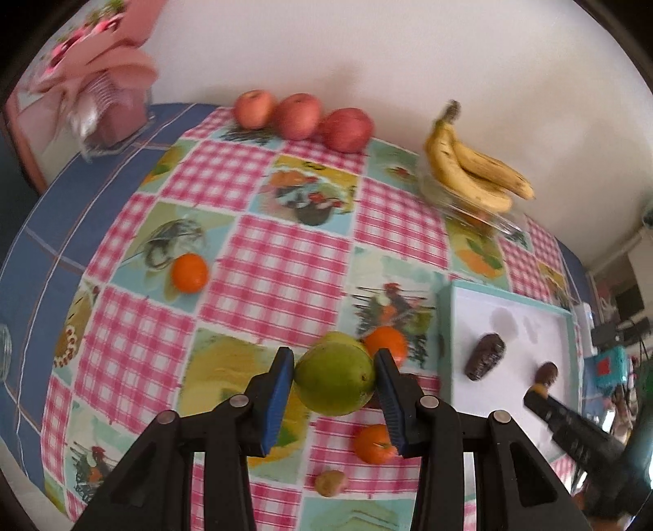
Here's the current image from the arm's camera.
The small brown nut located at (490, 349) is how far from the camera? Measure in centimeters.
Roughly 21 cm.
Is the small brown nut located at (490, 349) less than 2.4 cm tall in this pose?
No.
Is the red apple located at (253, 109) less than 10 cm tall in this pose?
Yes.
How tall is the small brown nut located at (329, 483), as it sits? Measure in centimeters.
Roughly 2 cm.
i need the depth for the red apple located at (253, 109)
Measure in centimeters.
Roughly 29 cm.
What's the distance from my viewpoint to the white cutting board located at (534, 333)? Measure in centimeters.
Roughly 26 cm.
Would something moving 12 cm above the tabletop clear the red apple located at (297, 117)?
Yes.
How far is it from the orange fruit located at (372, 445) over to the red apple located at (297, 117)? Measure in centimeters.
Roughly 38 cm.
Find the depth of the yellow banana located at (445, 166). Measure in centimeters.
Roughly 26 cm.
